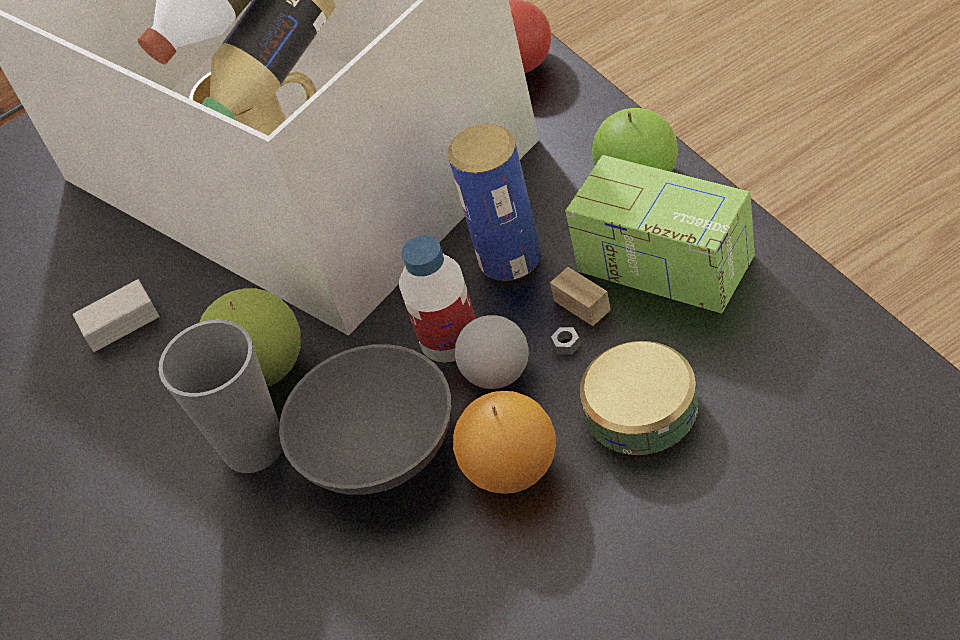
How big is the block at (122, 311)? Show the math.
Real size ~ 6.2 cm
Endpoints: (82, 333), (148, 298)
Size in pixels = sqrt((148 - 82)**2 + (333 - 298)**2) = 75 px
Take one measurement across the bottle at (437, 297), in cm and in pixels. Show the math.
Real size ~ 4.7 cm
Endpoints: (407, 308), (466, 288)
Size in pixels = sqrt((466 - 407)**2 + (308 - 288)**2) = 62 px
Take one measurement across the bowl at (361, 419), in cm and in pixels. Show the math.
Real size ~ 12.8 cm
Endpoints: (280, 419), (449, 419)
Size in pixels = 449 - 280 = 169 px
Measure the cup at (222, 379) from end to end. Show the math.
Real size ~ 12.5 cm
Endpoints: (183, 330), (280, 453)
Size in pixels = sqrt((280 - 183)**2 + (453 - 330)**2) = 157 px
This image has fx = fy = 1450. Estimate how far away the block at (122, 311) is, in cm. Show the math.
Depth = focal length * real size / size in pixels = 1450 * 6.2 / 75 = 119.9 cm
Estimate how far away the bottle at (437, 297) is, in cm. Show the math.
Depth = focal length * real size / size in pixels = 1450 * 4.7 / 62 = 109.9 cm
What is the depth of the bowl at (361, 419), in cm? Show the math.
Depth = focal length * real size / size in pixels = 1450 * 12.8 / 169 = 109.8 cm
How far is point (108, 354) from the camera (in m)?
1.228
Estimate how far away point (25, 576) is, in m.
1.096
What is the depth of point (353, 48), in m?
1.387
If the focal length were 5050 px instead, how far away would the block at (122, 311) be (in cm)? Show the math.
Depth = focal length * real size / size in pixels = 5050 * 6.2 / 75 = 417.5 cm
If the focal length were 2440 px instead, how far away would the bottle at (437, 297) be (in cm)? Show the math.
Depth = focal length * real size / size in pixels = 2440 * 4.7 / 62 = 185.0 cm
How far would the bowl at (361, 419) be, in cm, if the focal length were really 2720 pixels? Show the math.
Depth = focal length * real size / size in pixels = 2720 * 12.8 / 169 = 206.0 cm
